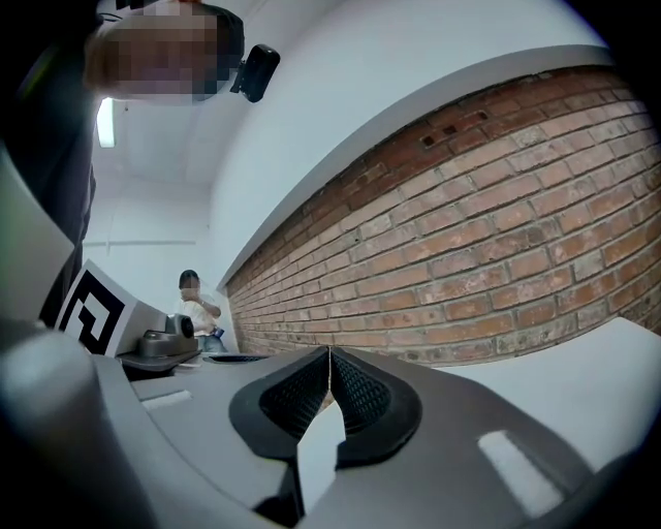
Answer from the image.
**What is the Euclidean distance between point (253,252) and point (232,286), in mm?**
820

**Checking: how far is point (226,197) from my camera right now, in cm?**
114.8

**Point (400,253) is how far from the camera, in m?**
0.416

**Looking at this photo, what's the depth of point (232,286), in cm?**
151.3

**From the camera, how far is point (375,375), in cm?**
7.1

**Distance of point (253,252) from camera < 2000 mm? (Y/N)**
Y

